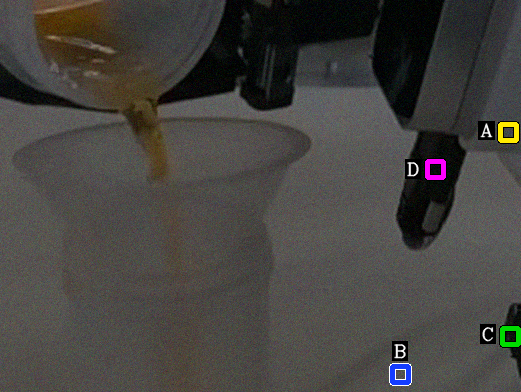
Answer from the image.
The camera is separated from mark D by 19.7 centimetres.
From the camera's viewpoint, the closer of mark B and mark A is mark A.
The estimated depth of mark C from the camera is 10.6 centimetres.
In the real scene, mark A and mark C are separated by 5.1 centimetres, point to point.
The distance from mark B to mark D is 15.0 centimetres.
